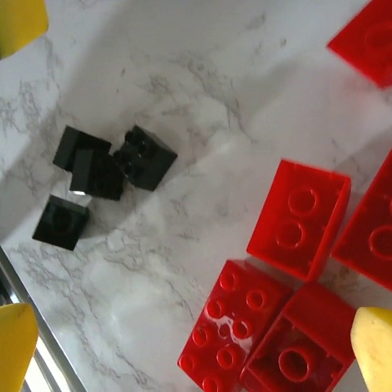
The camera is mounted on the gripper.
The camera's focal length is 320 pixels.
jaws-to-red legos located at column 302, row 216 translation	Right: 4.8 cm / up: 0.4 cm / forward: 5.8 cm
